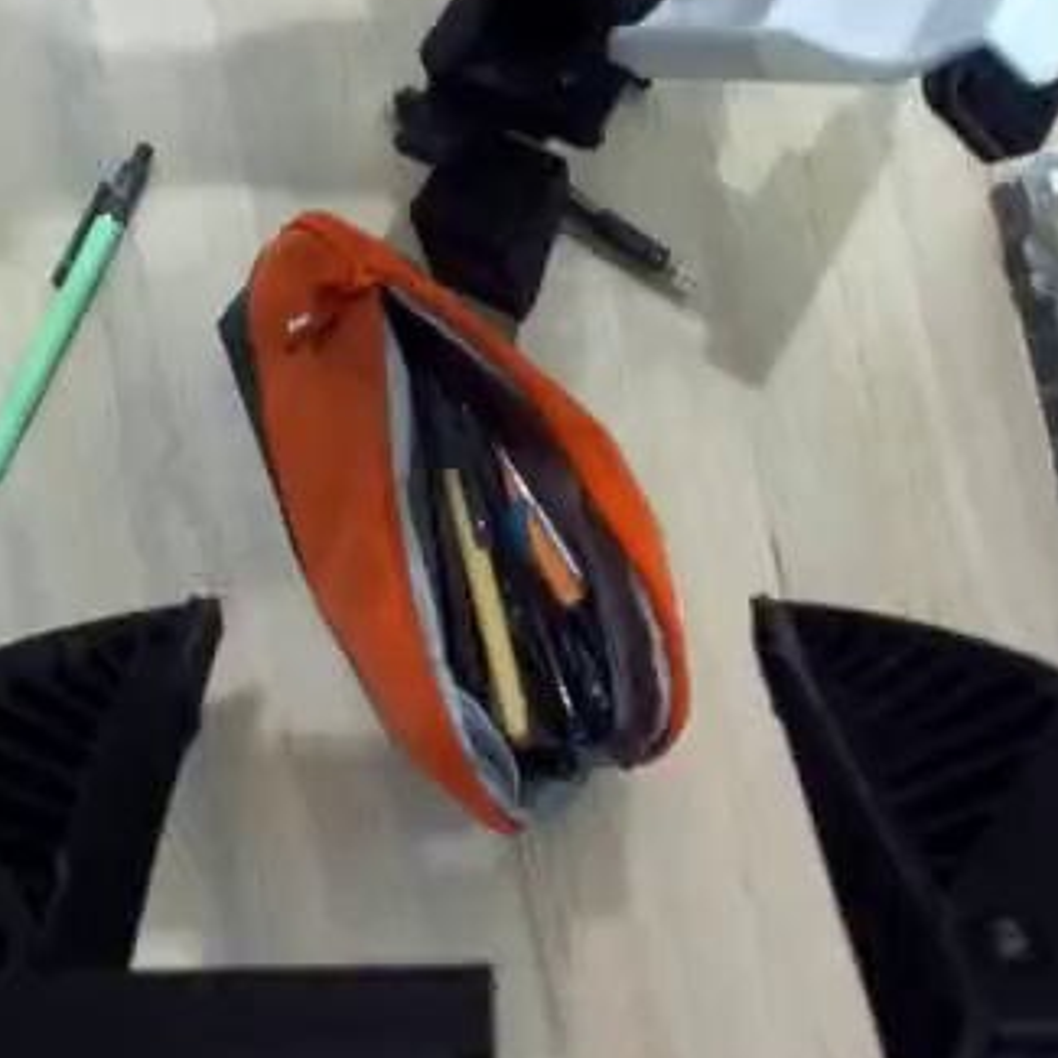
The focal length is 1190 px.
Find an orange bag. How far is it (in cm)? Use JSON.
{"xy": [343, 320], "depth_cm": 39.5}
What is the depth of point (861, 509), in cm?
50.2
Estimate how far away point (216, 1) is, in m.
0.475
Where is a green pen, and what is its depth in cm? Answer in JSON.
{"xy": [89, 255], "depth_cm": 44.9}
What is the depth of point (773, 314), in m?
0.504
